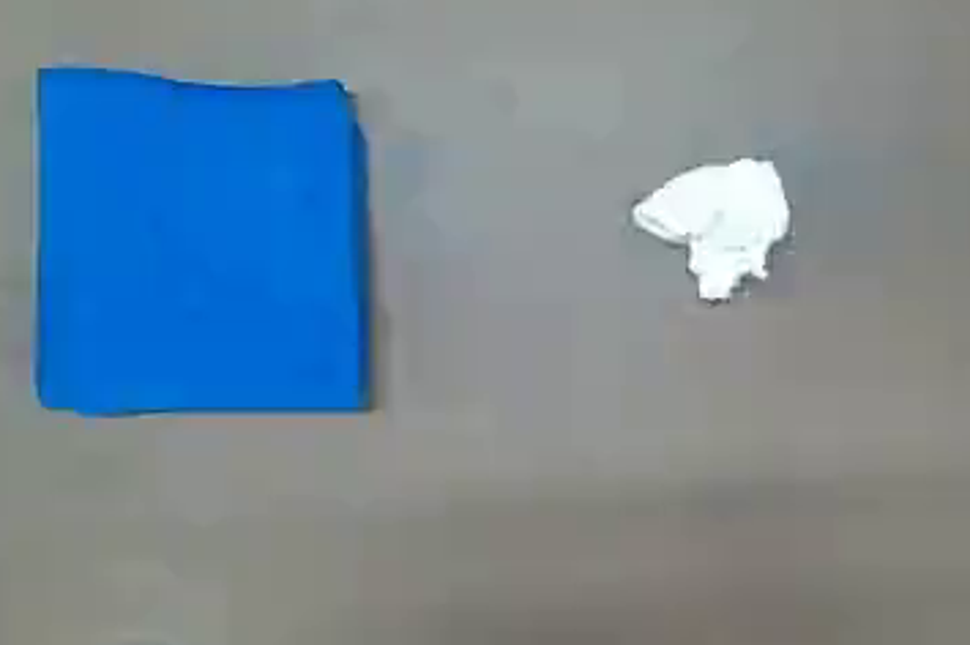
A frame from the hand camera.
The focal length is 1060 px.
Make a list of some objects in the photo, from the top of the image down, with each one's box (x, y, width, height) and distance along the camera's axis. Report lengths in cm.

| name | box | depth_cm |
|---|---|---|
| blue folded cloth | [36, 68, 333, 347] | 58.7 |
| crumpled white tissue | [631, 159, 159, 142] | 61.3 |

